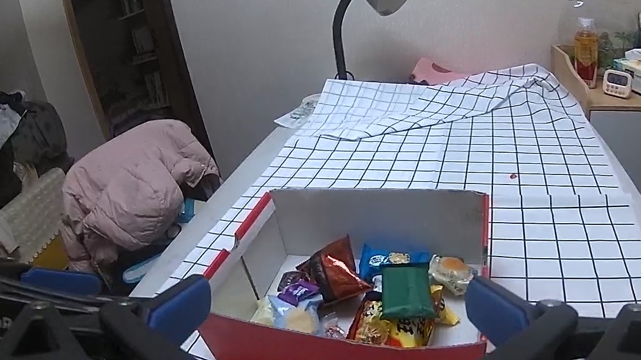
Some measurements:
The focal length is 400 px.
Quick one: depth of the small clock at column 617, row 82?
78.5 cm.

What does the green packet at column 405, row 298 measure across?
4.6 cm.

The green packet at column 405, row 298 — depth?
35.6 cm.

